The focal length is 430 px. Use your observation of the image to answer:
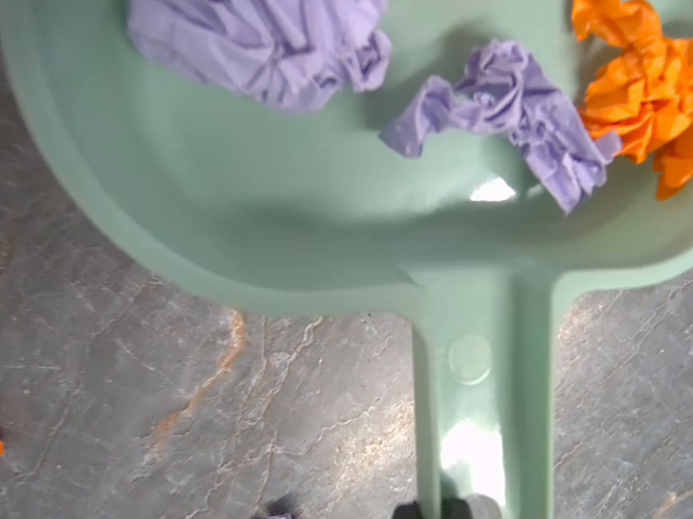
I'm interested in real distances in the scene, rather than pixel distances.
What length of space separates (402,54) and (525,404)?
0.077 m

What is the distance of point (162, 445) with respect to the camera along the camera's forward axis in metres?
0.244

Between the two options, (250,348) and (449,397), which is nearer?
(449,397)

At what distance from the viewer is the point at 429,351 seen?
0.078m

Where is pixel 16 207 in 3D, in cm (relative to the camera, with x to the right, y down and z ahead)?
(-14.8, -2.1, 23.1)

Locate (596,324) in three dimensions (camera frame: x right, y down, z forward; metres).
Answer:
(0.147, 0.036, 0.232)

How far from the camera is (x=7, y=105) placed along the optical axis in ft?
0.741

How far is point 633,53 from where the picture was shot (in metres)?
0.093

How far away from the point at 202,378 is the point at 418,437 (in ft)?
0.591

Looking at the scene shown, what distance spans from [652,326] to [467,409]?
21.4 centimetres

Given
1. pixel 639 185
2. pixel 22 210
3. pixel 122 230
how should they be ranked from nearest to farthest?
pixel 122 230
pixel 639 185
pixel 22 210

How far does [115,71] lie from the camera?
0.090m

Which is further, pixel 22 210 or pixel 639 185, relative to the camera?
pixel 22 210

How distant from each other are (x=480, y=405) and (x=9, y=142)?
0.238 m

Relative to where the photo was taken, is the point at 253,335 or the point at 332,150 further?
the point at 253,335

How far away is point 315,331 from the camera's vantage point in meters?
0.235

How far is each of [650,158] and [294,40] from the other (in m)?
0.089

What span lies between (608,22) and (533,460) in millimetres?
93

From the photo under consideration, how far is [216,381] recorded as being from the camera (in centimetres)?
23.9

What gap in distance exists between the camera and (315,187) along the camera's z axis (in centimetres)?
10.3

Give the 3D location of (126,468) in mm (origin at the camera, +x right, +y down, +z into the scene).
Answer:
(-112, 103, 246)

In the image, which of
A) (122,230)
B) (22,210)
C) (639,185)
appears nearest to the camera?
(122,230)

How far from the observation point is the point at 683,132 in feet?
0.310
